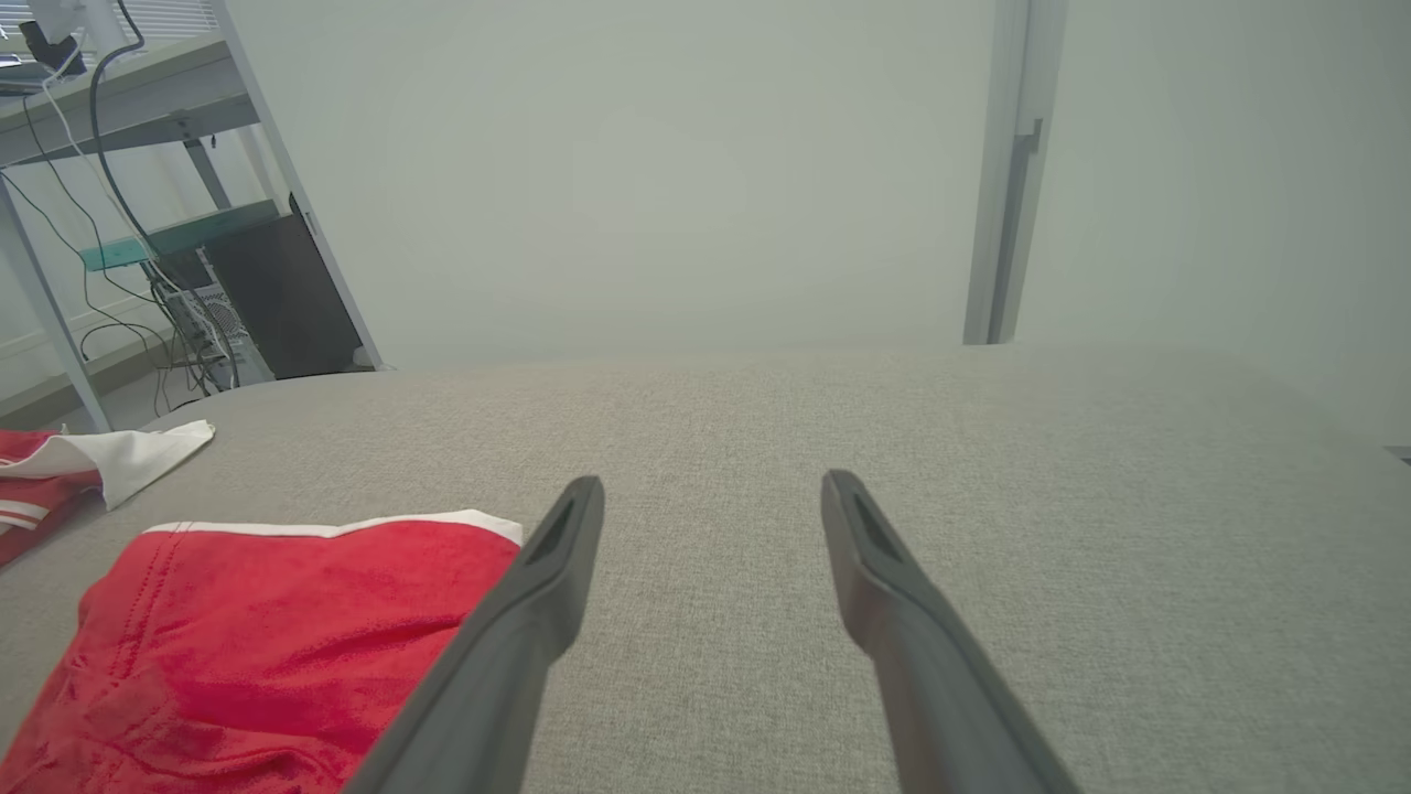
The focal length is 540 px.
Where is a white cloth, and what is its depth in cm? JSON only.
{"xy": [135, 455], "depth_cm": 39.6}
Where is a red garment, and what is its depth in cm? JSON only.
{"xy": [261, 637], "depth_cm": 19.8}
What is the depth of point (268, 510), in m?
0.344
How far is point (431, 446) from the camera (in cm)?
39.0
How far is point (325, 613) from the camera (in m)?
0.203
